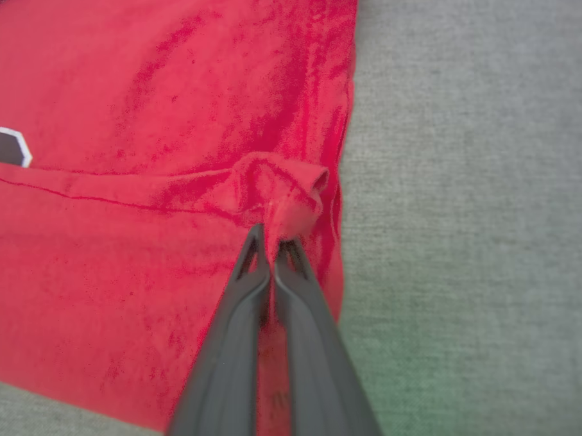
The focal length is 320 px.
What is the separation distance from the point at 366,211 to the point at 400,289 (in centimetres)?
2.9

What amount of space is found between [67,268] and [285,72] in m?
0.118

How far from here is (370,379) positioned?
10.3cm

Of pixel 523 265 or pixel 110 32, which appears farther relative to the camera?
pixel 110 32

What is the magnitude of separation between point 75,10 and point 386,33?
0.161m

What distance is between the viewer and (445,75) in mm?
129

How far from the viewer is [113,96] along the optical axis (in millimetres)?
133

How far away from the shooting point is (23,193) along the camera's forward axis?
12.1cm

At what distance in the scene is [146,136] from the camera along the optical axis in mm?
128

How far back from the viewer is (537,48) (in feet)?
0.431

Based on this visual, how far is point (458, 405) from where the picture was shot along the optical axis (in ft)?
0.330

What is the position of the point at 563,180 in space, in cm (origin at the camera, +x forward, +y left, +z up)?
(11.5, -9.7, 1.3)

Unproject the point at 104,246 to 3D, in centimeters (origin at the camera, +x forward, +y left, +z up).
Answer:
(11.4, 7.2, -1.1)

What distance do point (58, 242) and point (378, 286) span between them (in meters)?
0.122

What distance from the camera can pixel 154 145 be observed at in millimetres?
126

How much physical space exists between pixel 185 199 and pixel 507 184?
118 mm

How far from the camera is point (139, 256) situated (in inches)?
4.46

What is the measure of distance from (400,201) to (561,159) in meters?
0.061

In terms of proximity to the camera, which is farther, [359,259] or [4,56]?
[4,56]

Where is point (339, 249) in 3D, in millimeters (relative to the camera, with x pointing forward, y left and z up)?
(110, -17, -11)
